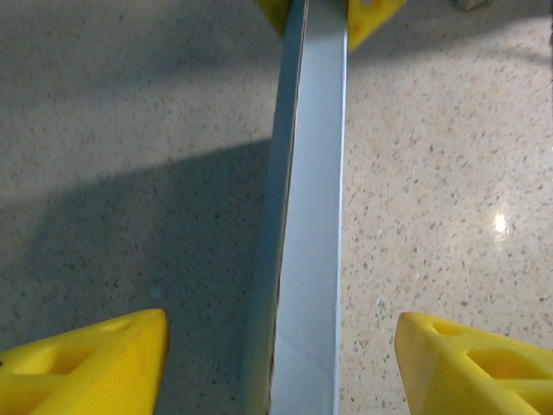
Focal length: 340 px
Which of the box seen at (312, 215) or point (116, 309) is the shorter distance from the camera? Answer in a sentence. Answer: I'd say the box seen at (312, 215).
distance camera point (426, 166)
Measure in centimetres. Tell me briefly. Answer: Roughly 27.4 cm from the viewpoint.
need distance the box seen at (312, 215) to point (453, 96)
Measure in centimetres. Tell me briefly. Answer: About 25.3 cm apart.
Can you estimate how far point (116, 309) is from point (484, 104)? Measure in centimetres. Answer in a sentence. Answer: It's about 34.6 cm.
